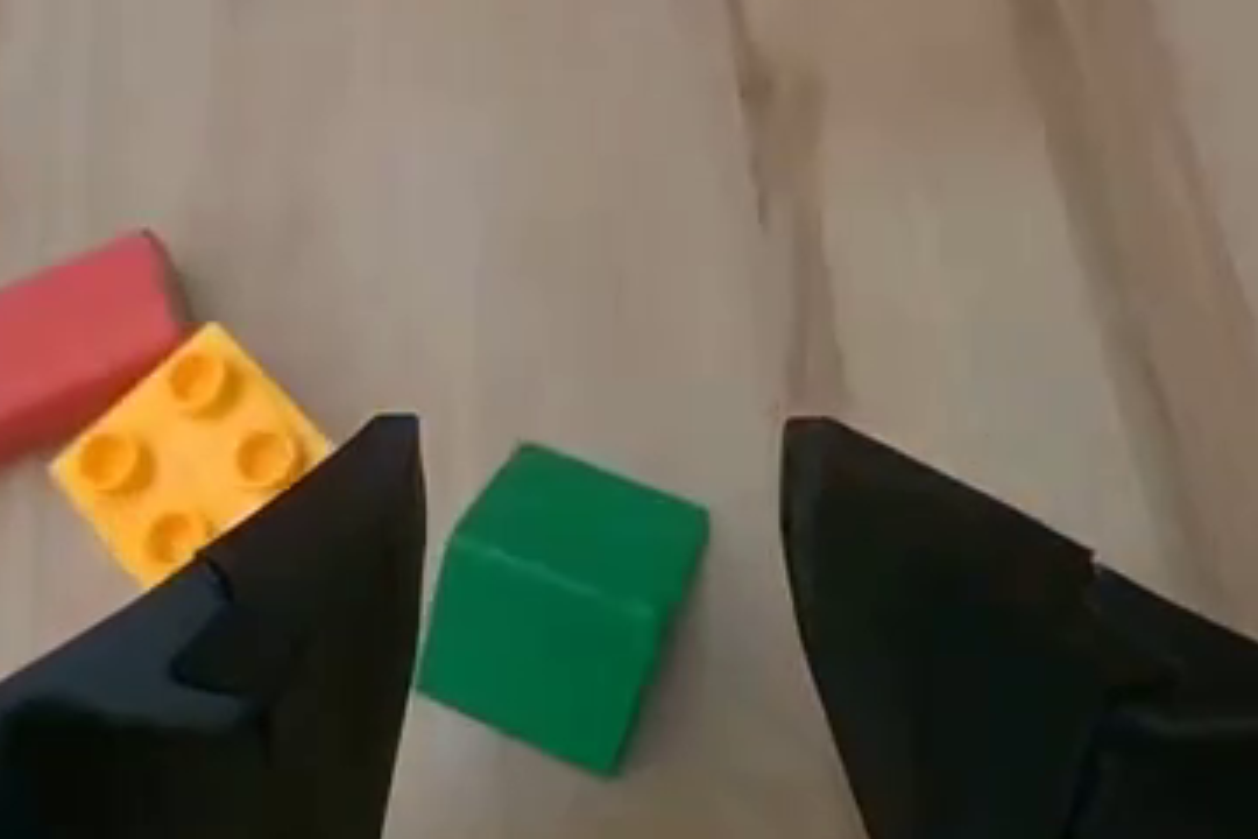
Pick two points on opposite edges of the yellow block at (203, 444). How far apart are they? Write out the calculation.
Physical span ~ 3.2 cm
Edge pixels: (102, 537), (273, 382)
Apparent span = sqrt((273 - 102)**2 + (537 - 382)**2) = 231 px
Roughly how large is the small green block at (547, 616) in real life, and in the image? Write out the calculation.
Physical span ~ 3.8 cm
Edge pixels: (503, 731), (604, 474)
Apparent span = sqrt((604 - 503)**2 + (731 - 474)**2) = 276 px
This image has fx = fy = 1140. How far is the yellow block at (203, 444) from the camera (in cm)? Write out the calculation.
Depth = focal length * physical span / apparent span = 1140 * 3.2 / 231 = 15.8 cm
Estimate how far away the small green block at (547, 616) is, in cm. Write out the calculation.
Depth = focal length * physical span / apparent span = 1140 * 3.8 / 276 = 15.7 cm
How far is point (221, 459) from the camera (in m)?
0.160
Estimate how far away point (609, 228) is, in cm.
18.9
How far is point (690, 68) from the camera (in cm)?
20.1
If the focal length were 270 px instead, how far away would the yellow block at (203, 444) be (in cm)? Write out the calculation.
Depth = focal length * physical span / apparent span = 270 * 3.2 / 231 = 3.7 cm
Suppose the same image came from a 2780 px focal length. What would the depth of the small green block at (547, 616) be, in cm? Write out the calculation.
Depth = focal length * physical span / apparent span = 2780 * 3.8 / 276 = 38.3 cm
